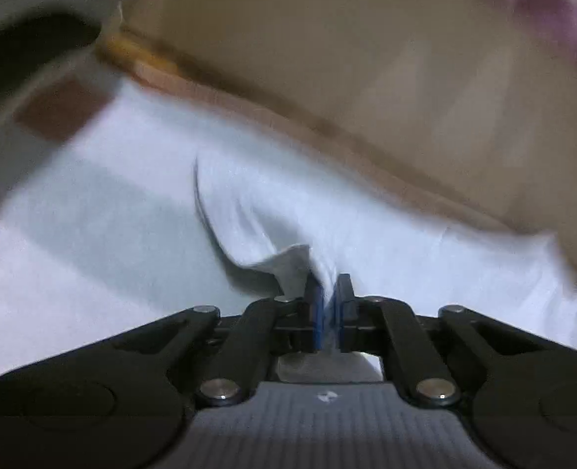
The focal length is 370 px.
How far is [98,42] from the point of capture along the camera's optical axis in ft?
0.69

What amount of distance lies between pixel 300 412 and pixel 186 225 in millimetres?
155

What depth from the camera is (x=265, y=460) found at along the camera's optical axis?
4.8cm

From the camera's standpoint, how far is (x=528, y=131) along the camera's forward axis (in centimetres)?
27.2

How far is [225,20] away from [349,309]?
273 mm

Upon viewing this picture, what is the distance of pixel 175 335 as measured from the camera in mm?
90

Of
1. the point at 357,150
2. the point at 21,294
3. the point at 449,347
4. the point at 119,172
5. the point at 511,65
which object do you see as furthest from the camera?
the point at 357,150

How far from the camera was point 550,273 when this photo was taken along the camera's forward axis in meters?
0.28

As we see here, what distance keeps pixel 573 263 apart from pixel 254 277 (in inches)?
15.32

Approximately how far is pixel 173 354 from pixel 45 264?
116 mm

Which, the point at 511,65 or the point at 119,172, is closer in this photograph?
the point at 119,172

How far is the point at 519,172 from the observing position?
0.983 feet

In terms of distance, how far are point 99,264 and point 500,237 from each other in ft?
1.10

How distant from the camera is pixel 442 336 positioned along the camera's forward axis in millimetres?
90

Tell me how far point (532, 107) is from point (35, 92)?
1.252 feet

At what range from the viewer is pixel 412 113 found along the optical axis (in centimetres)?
29.3

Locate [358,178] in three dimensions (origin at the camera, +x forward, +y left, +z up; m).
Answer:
(0.295, -0.057, 0.046)

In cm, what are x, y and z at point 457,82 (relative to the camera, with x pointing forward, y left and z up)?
(26.4, -13.9, 12.5)

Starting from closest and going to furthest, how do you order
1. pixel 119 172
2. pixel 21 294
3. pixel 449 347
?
1. pixel 449 347
2. pixel 21 294
3. pixel 119 172

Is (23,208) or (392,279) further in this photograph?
(392,279)

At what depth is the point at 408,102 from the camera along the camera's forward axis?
288 mm

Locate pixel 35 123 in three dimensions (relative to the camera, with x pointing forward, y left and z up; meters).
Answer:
(0.191, 0.168, 0.066)
